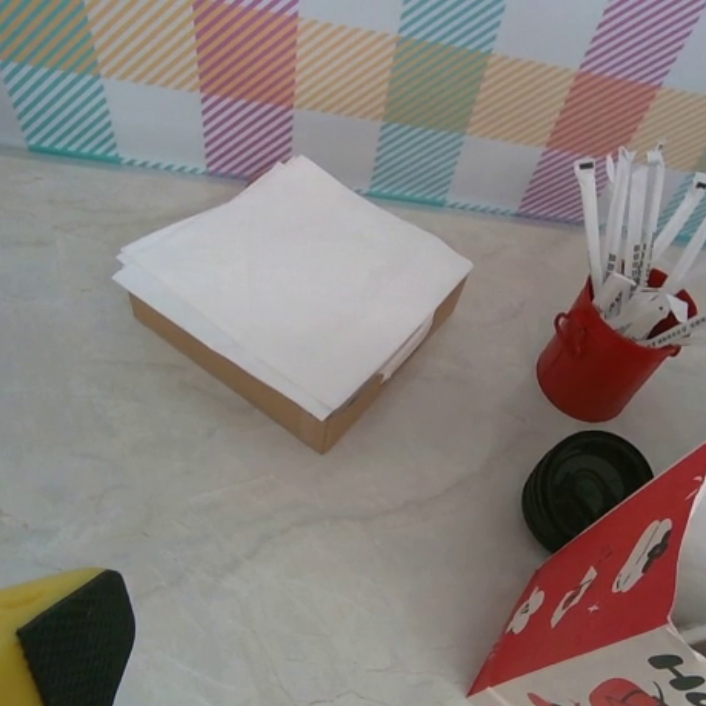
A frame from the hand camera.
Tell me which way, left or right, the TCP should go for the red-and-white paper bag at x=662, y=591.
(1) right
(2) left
1
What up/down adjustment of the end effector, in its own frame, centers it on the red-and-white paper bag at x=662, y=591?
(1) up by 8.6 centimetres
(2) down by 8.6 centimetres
2
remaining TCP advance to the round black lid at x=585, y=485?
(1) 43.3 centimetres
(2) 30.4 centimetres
2
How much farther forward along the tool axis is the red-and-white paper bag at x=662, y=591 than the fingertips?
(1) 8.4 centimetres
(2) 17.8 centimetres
1
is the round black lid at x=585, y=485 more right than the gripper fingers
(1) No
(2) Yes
2
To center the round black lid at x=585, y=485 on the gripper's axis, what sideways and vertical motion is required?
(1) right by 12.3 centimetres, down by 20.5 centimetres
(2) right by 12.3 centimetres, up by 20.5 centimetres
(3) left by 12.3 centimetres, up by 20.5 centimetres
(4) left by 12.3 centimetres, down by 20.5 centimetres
1
